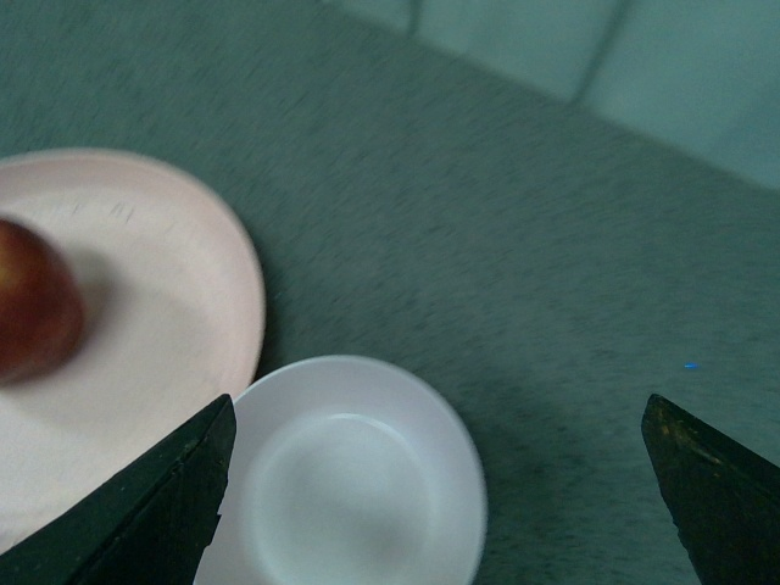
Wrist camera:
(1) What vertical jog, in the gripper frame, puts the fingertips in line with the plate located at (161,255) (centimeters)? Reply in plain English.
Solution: For the arm to point straight at the plate located at (161,255), its up/down shift in the tool frame is 6 cm down.
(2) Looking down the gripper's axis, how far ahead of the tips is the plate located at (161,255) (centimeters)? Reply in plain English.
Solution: The plate located at (161,255) lies ahead of the gripper tips, along the gripper axis, by 19 cm.
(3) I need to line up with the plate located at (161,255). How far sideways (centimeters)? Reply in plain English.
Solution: Compared with the fingertips, the plate located at (161,255) sits off to the side by 15 cm left.
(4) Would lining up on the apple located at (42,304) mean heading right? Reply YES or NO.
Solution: NO
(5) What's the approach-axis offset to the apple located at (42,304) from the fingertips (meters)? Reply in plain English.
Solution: To be level with the apple located at (42,304), the gripper must still advance 0.13 m.
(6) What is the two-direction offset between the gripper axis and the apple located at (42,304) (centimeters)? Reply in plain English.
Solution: To center the apple located at (42,304) on the tool axis, the gripper moves 18 cm left and 5 cm down.
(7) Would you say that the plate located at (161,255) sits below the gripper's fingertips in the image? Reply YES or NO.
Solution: NO.
